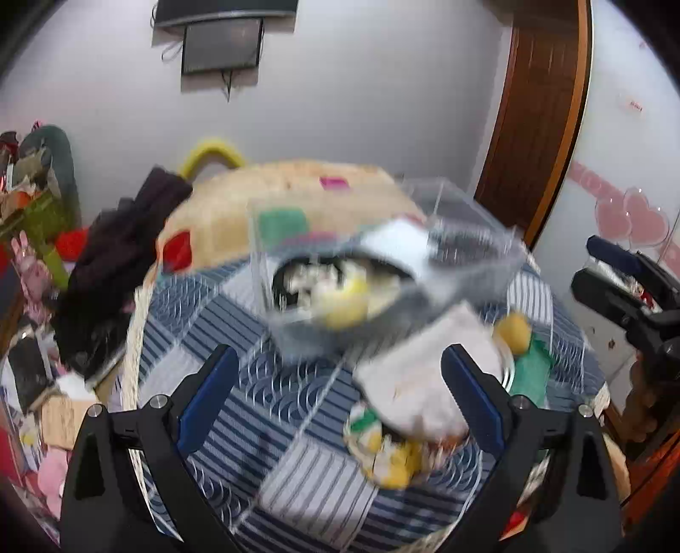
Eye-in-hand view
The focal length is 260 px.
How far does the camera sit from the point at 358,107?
134.1 cm
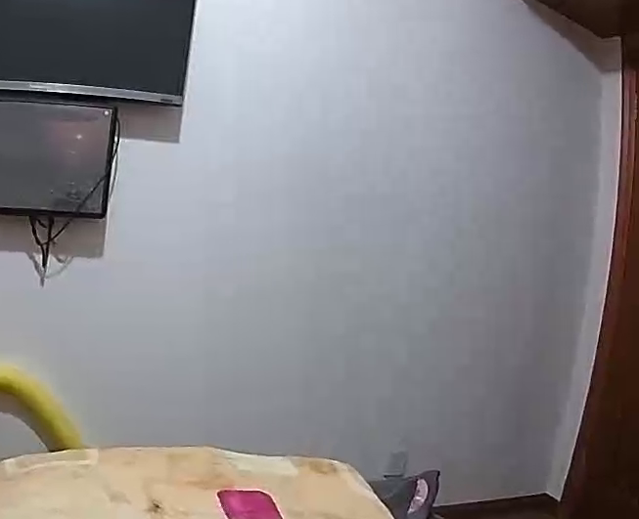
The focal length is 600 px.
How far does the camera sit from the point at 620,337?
212.0 cm
